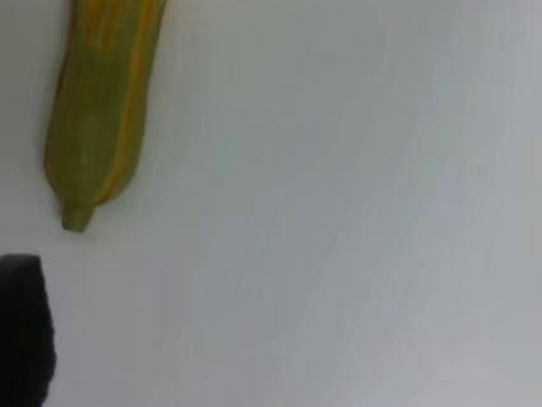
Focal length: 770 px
the corn cob located at x=107, y=59 forward distance from tips along the tool axis ... 303 millimeters.
sideways alignment to the corn cob located at x=107, y=59 ... Left 138 millimeters.
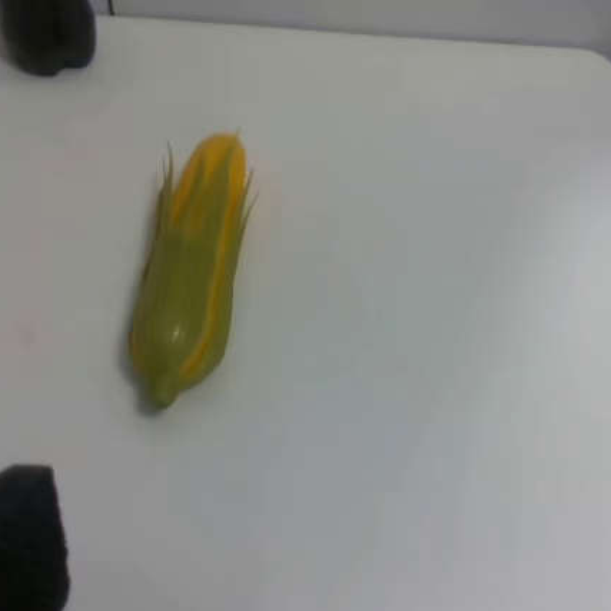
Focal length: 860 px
the corn cob forward distance from tips along the tool axis ... 336 millimeters.
sideways alignment to the corn cob ... Left 117 millimeters.
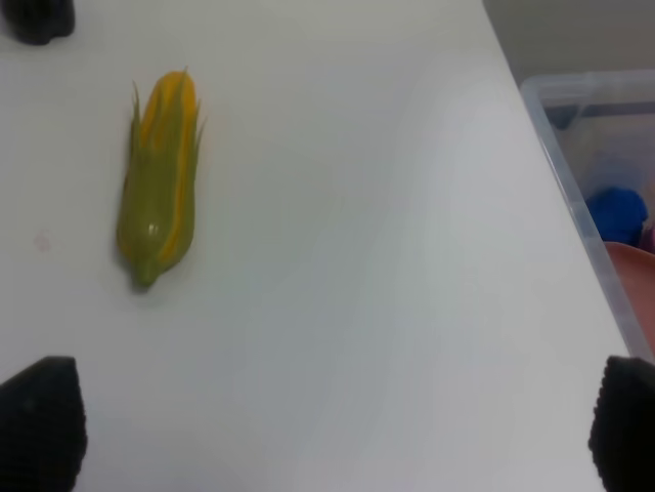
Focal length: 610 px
the corn cob forward distance from tips along the tool axis ... 295 millimeters.
sideways alignment to the corn cob ... Left 115 millimeters.
